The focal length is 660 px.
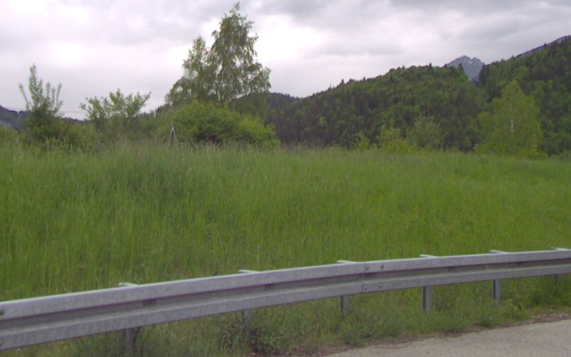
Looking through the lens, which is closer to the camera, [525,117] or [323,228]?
[323,228]

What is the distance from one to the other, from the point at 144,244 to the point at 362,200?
5.74 meters

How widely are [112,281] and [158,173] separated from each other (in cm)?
304

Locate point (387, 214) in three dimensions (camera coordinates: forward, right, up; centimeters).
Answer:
(1250, 181, -63)

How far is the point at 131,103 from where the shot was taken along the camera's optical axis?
18775 mm

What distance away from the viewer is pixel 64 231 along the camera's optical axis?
7.78 meters

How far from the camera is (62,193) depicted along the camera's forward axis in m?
9.17

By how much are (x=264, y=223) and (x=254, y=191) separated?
1.50 m

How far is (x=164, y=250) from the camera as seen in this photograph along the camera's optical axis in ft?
27.3

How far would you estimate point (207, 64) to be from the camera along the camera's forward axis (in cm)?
4673

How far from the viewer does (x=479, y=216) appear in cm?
1343

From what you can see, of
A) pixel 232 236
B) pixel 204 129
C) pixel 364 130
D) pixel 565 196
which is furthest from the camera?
pixel 364 130

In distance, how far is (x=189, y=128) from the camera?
23.0 metres

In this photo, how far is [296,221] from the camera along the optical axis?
10.8 m

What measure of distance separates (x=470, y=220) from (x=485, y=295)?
4184 millimetres

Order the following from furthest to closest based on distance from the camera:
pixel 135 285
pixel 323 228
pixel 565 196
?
pixel 565 196
pixel 323 228
pixel 135 285

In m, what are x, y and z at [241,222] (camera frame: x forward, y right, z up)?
(9.65, -0.65, -0.62)

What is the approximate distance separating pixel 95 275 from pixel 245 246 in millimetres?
2512

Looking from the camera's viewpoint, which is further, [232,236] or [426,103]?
[426,103]

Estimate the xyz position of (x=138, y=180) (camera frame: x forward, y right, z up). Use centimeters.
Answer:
(998, -228, -3)

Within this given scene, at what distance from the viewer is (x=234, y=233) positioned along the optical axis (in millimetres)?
9509

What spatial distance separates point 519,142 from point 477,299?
57.0 metres

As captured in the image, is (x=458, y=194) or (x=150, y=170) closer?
(x=150, y=170)
